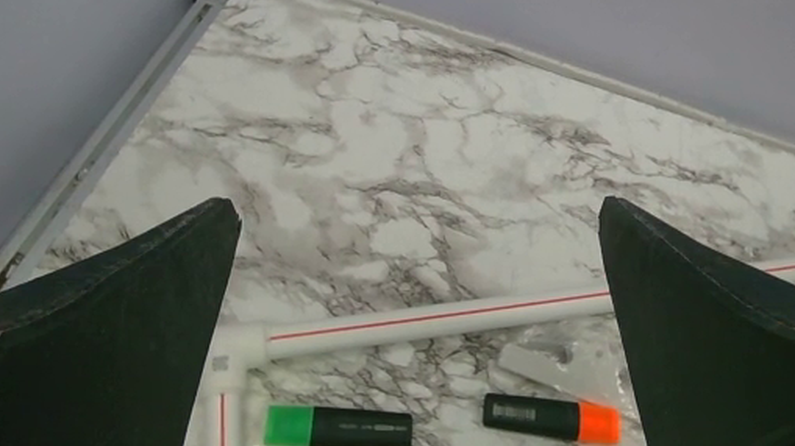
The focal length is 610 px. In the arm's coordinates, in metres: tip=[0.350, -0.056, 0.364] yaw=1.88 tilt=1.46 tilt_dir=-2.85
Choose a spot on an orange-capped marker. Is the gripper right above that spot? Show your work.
Orange-capped marker: pixel (567, 420)
Going straight down, the gripper lands at: (356, 426)
Error right in the picture ≈ 0.159 m
Error up in the picture ≈ 0.007 m
Picture right, in the arm's axes = (cos(yaw), sin(yaw)) = (cos(1.88), sin(1.88)) = (-0.304, 0.953)
Picture up, in the arm's axes = (-sin(yaw), cos(yaw)) = (-0.953, -0.304)
Move = error right · picture right + error up · picture up = 0.159 · (-0.304, 0.953) + 0.007 · (-0.953, -0.304) = (-0.055, 0.149) m
Goal = tip + move = (0.350, -0.056) + (-0.055, 0.149) = (0.295, 0.093) m
Distance to move = √((-0.055)² + 0.149²) = 0.159 m
Lined up (within 0.02 m)? 0.159 ≥ 0.02, so no
